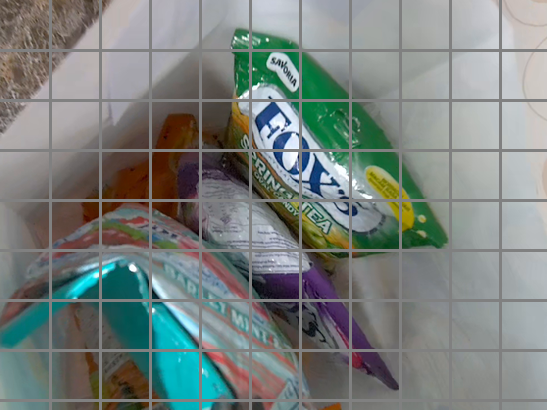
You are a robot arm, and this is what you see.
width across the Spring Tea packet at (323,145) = 6.9 centimeters.
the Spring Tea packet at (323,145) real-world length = 11.2 centimeters.
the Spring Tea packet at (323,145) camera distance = 17.0 centimeters.
